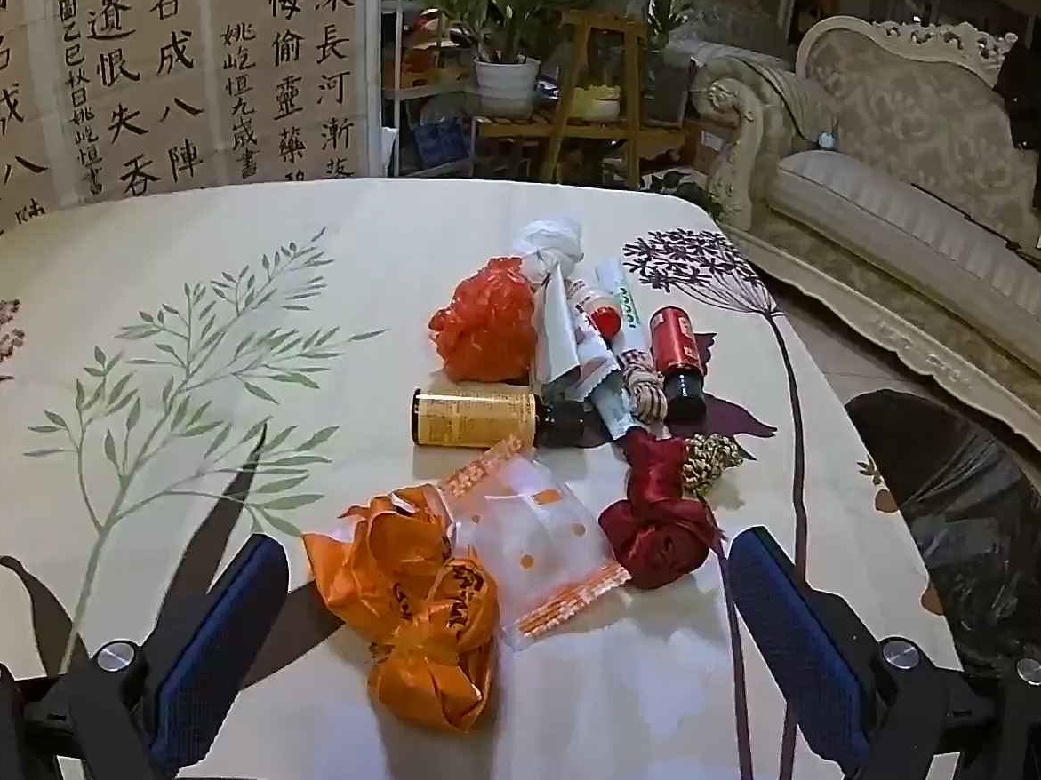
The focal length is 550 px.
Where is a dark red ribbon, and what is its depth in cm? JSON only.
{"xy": [659, 531], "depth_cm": 18.0}
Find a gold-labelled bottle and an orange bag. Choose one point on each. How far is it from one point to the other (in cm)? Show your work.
Gold-labelled bottle: pixel (446, 415), depth ≈ 22.3 cm
Orange bag: pixel (486, 339), depth ≈ 25.3 cm
Offset across the image ≈ 3.7 cm
Depth offset = 25.3 - 22.3 = 3.0 cm
Distance = sqrt(offset across the image^2 + depth offset^2) = sqrt(3.7^2 + 3.0^2) = 4.8 cm
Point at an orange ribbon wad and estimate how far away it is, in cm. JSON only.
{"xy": [427, 608], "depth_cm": 14.4}
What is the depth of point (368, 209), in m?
0.427
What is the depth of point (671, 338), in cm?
27.3
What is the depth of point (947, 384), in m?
1.217
